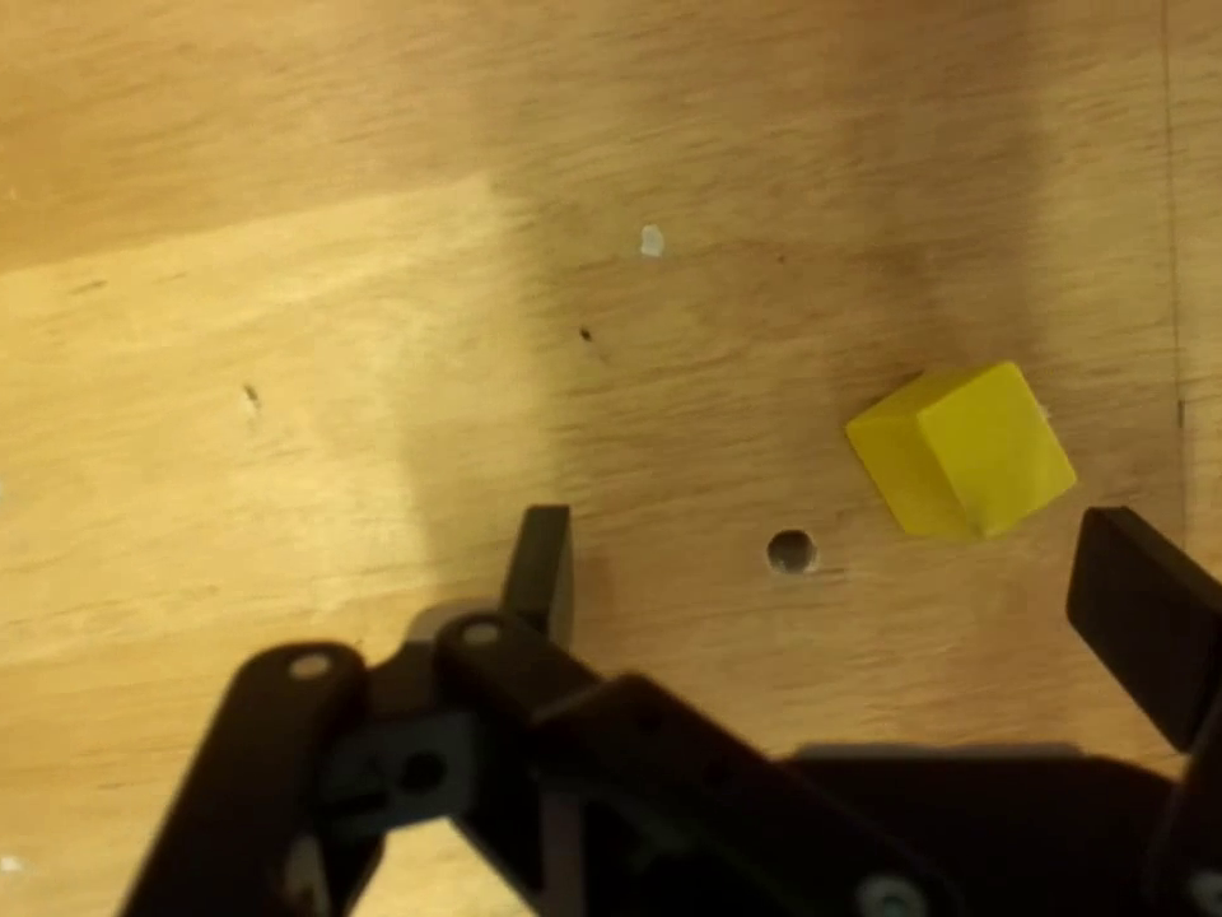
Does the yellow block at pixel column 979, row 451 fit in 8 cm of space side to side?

yes

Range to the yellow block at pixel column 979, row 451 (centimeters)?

16.6 cm

